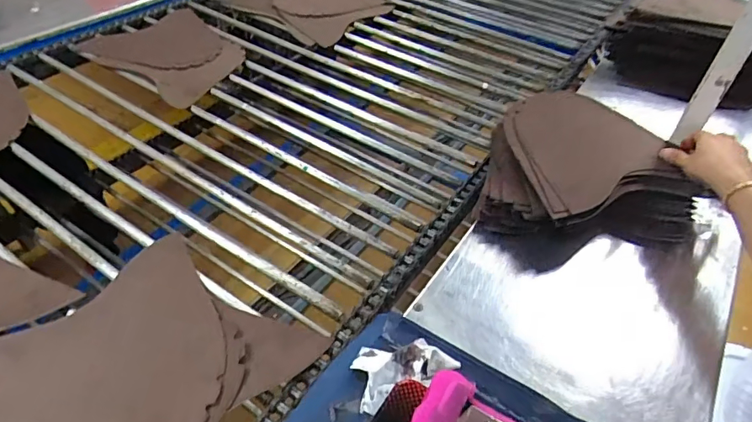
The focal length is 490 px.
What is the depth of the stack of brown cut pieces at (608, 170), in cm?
65.6
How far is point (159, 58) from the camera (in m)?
0.937
